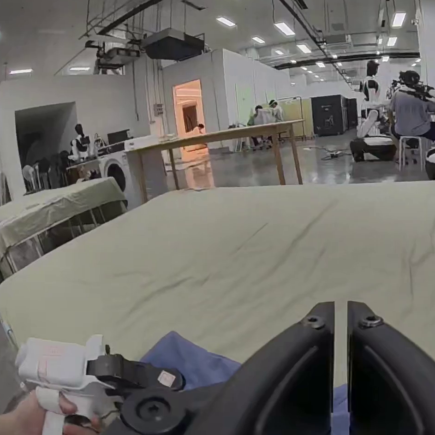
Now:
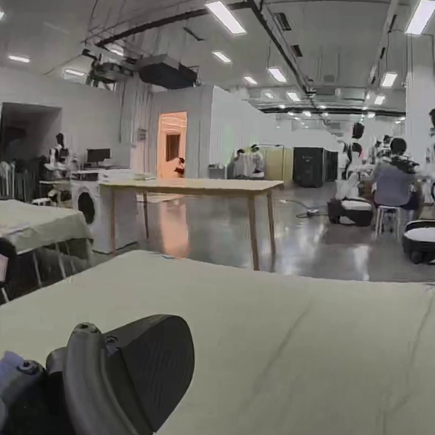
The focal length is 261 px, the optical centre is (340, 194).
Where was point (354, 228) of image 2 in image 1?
[378, 163]
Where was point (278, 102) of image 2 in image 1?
[289, 58]
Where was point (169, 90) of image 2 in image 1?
[178, 62]
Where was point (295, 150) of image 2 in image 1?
[313, 100]
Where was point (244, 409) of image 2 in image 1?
[273, 270]
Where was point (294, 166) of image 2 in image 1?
[314, 116]
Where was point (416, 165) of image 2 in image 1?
[431, 89]
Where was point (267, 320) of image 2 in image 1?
[295, 212]
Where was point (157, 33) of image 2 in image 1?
[157, 10]
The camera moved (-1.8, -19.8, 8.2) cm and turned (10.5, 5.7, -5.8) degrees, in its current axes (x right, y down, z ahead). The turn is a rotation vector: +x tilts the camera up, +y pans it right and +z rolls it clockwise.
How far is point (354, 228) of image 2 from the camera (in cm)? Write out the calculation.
Same point in image 1: (378, 163)
Lens distortion: small
Corrected for the turn = (378, 163) rotated by (-10.5, -5.7, 5.8) degrees = (352, 214)
Parallax in y = 214 - 228 = -14 px
Pixels from centre = 214 - 194 = 20 px
Depth = (focal length * move down - pixels from centre * move ahead) / parallax = (261 * (-19.8) - 20 * 8.2) / (-14) = (-5167.8 - 164) / (-14) = -5331.8 / (-14) = 380.8 cm
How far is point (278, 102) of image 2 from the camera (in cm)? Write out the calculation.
Same point in image 1: (289, 58)
Lens distortion: too large to triangulate
Depth ≈ 817.5 cm
